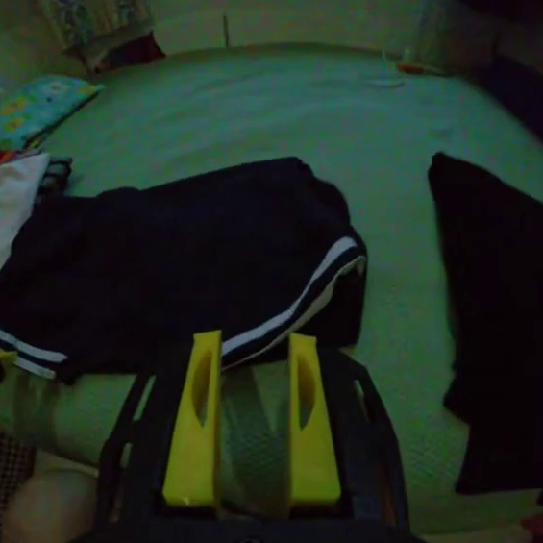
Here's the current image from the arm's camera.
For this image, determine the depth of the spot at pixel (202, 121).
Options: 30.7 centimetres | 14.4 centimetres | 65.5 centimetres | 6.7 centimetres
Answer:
65.5 centimetres
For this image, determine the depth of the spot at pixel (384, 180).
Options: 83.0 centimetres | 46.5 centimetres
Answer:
46.5 centimetres
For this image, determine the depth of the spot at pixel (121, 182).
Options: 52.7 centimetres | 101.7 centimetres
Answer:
52.7 centimetres
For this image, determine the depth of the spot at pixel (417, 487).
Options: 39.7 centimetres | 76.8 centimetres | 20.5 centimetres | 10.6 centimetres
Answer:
20.5 centimetres
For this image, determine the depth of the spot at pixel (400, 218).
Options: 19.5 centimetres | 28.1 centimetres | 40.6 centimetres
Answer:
40.6 centimetres
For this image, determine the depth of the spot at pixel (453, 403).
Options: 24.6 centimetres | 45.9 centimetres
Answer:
24.6 centimetres
